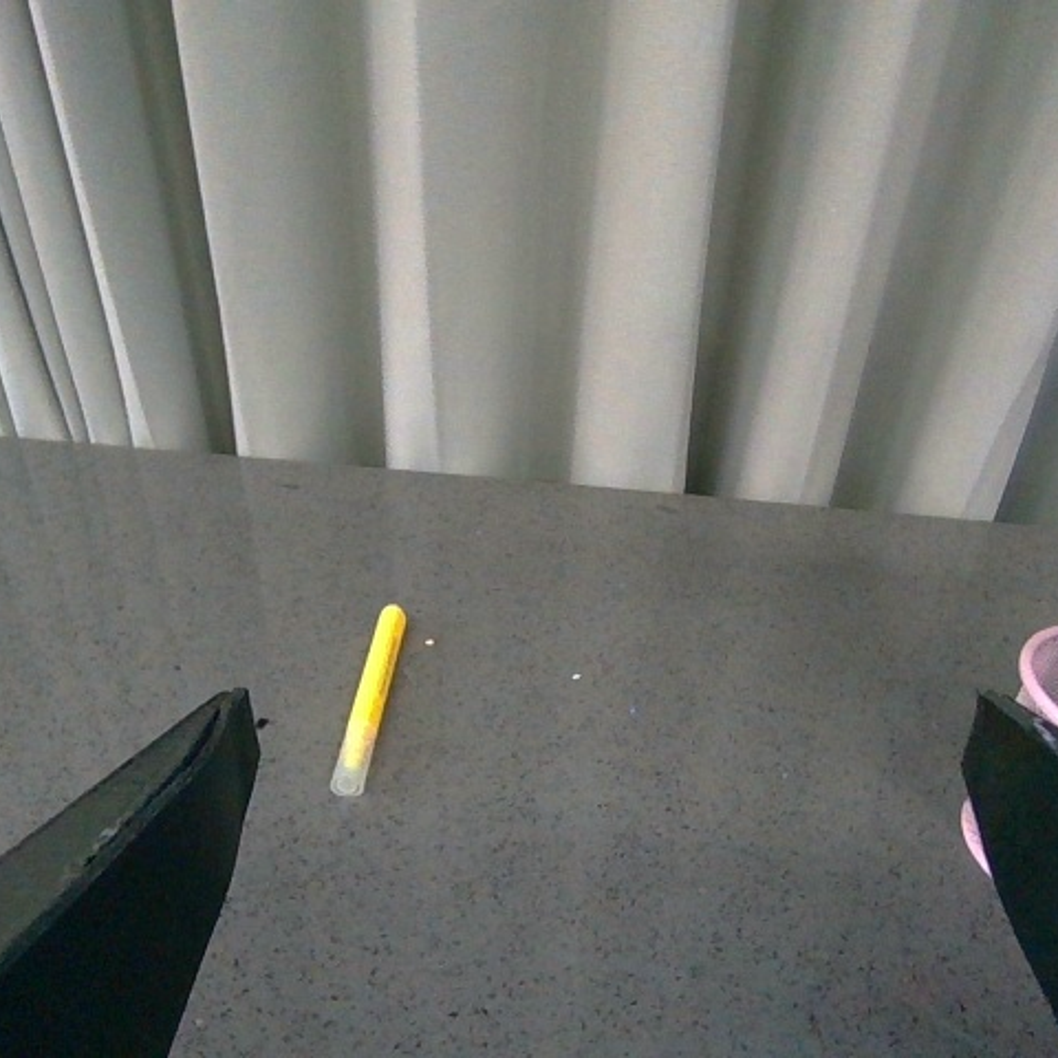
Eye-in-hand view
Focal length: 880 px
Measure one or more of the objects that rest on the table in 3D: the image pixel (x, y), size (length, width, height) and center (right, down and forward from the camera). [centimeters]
- yellow marker: [369, 706], [12.0, 1.6, 1.6], [-8.0, 8.5, 45.6] cm

